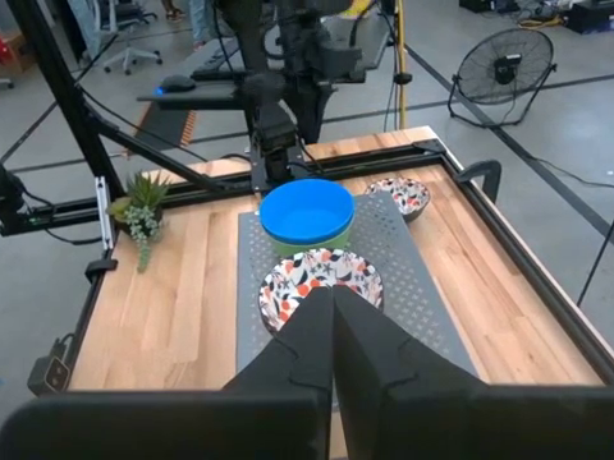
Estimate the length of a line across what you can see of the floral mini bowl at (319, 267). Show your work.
Real span ≈ 12.0 cm
Opposite edges: (258, 299), (377, 272)
Span in the image = √((377 - 258)² + (299 - 272)²) = 122 px
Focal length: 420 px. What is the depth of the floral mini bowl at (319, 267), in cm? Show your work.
Distance from the camera = focal length · real span / span in the image = 420 · 12.0 / 122 = 41.3 cm
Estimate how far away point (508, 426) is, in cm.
3.6
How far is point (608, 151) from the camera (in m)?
2.352
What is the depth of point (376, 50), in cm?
115.8
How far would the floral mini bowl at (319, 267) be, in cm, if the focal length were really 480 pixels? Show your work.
Distance from the camera = focal length · real span / span in the image = 480 · 12.0 / 122 = 47.2 cm
